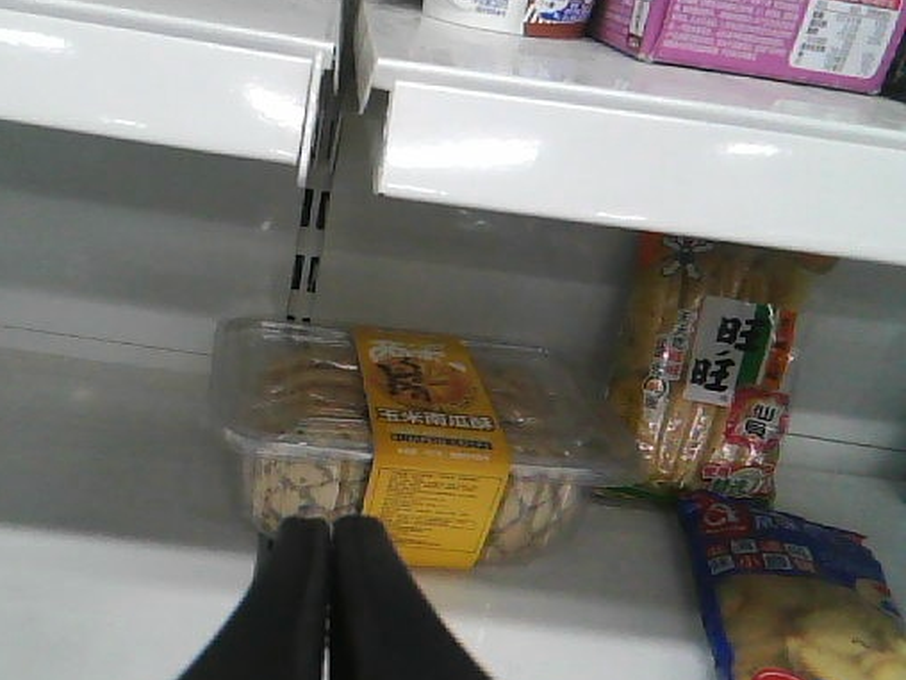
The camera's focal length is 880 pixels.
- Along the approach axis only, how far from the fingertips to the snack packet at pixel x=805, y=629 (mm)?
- About 272 millimeters along the axis.
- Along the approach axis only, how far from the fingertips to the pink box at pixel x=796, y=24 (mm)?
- About 217 millimeters along the axis.
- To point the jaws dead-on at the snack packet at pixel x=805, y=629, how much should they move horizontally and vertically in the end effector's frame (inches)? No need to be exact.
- Go 10 inches right and 9 inches down.
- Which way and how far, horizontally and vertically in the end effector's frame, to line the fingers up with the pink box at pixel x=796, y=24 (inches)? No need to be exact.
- You'd move 6 inches right and 3 inches up.
